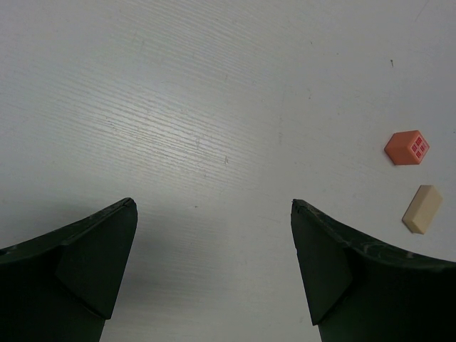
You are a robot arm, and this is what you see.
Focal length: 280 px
Please tell me how long the brown block at pixel (418, 216) is. [mm]
Answer: around 64 millimeters
the brown block at pixel (418, 216) how wide
[mm]
Answer: I'd put it at 33 millimeters.
